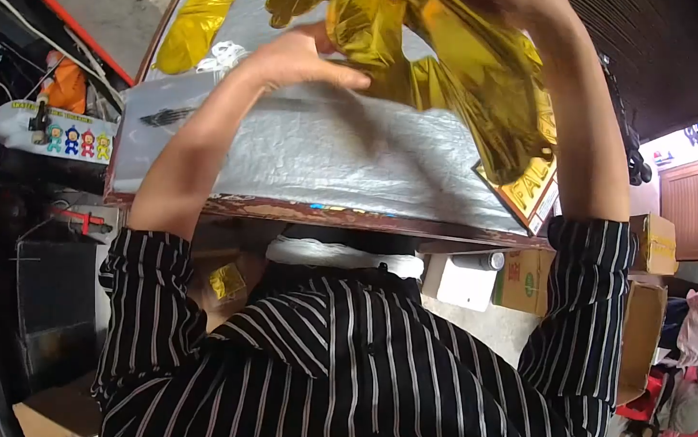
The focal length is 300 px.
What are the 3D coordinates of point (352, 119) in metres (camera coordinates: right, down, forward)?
(0.009, -0.167, 0.480)

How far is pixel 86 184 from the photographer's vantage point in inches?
34.10

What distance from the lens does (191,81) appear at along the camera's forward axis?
1.476 ft

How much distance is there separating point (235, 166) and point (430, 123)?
0.337 metres

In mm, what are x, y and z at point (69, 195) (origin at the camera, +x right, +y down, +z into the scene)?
(-1180, -126, 838)

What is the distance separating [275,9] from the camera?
0.488 metres

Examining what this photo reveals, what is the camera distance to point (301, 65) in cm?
27.6

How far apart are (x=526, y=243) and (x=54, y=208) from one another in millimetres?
1666

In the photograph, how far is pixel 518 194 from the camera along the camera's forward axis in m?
0.471

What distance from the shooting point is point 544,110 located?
188 millimetres

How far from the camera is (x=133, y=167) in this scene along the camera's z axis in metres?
0.406

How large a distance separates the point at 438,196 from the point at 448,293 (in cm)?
66.3

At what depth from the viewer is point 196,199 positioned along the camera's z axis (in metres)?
0.280

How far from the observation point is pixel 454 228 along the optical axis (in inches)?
17.92

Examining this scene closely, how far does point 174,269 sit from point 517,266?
3.931ft

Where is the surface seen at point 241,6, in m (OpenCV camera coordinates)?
(-0.215, -0.472, 0.496)

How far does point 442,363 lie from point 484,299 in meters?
0.949

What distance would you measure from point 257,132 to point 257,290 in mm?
307
